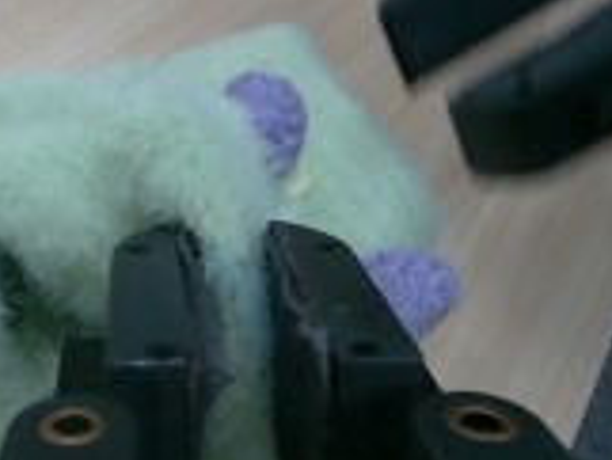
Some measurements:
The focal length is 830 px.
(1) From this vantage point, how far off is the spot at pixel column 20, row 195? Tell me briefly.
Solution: Maybe 0.100m.
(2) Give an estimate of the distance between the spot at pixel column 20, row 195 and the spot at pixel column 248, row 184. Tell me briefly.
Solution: Around 0.029m, point to point.
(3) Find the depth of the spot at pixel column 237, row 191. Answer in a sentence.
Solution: The camera is 0.104m from the spot at pixel column 237, row 191.
